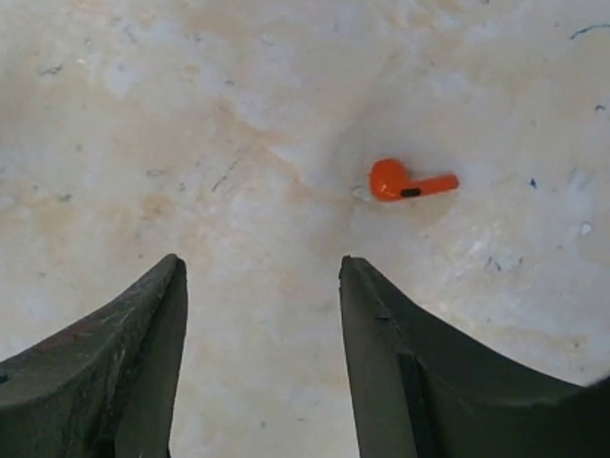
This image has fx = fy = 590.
| closer one (the spot at x=367, y=114, the spot at x=272, y=412) | the spot at x=367, y=114 |
| the spot at x=148, y=384 depth estimate | 3.9 inches |
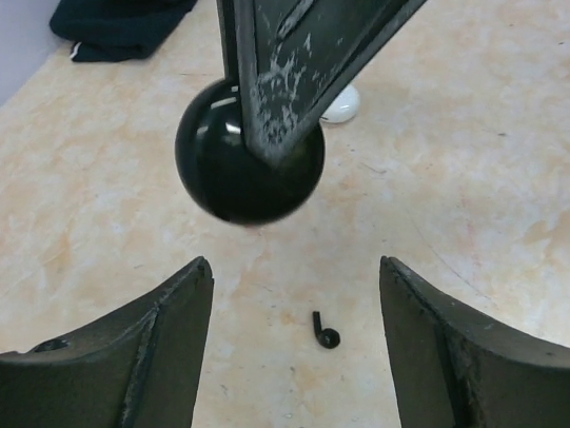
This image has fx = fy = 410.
| closer one (the spot at x=525, y=110, the spot at x=374, y=385) | the spot at x=374, y=385 |
| the spot at x=443, y=288 depth estimate | 12.6 inches |
